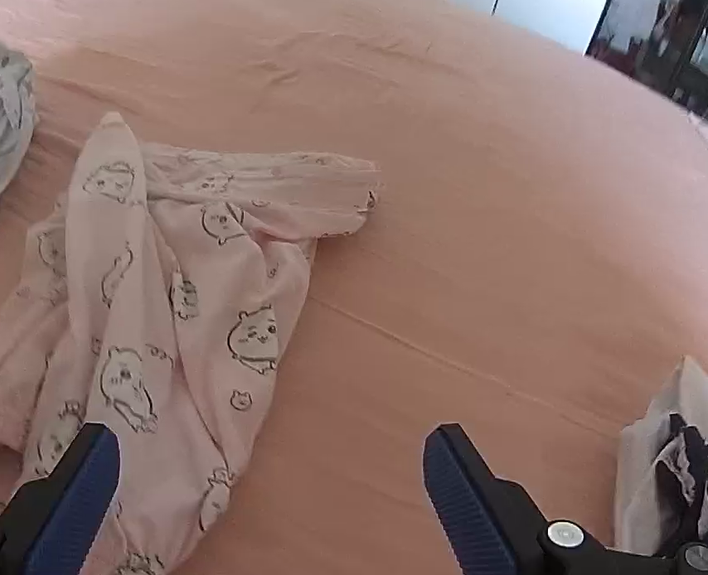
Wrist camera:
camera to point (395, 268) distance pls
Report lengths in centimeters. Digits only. 38
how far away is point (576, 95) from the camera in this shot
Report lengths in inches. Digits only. 31
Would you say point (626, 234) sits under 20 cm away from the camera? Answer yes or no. No.
